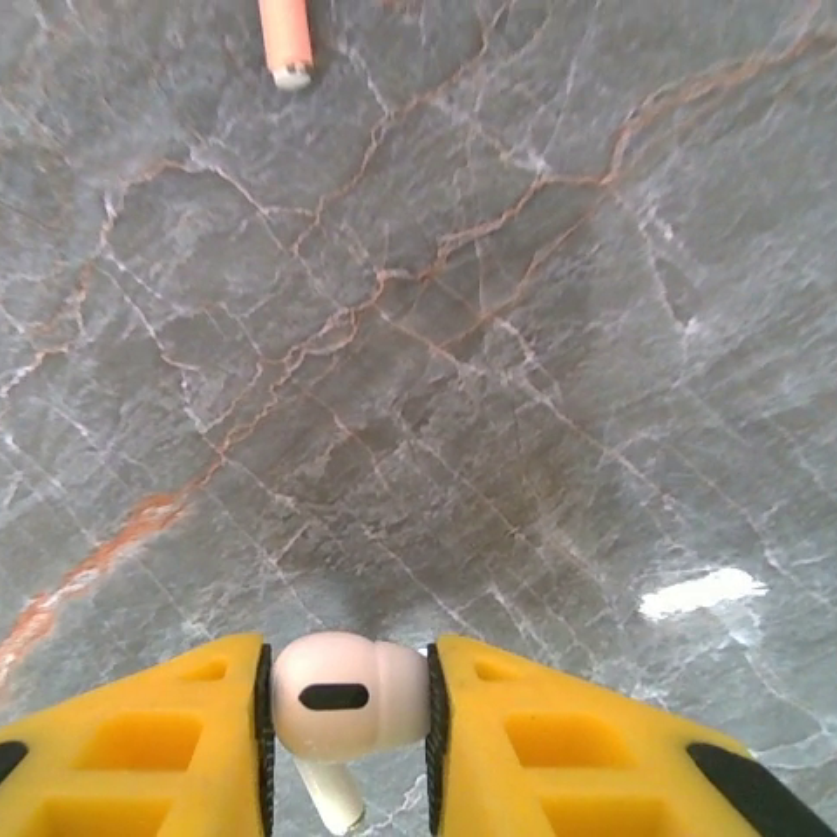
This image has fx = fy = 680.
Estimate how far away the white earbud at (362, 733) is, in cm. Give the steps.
True span ≈ 1.9 cm
Endpoints: (278, 733), (426, 733)
Span in the image = 426 - 278 = 148 px
Depth = focal length · true span / span in the image = 680 · 1.9 / 148 = 8.7 cm
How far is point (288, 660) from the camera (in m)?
0.09
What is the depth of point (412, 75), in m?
0.09
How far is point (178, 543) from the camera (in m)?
0.11
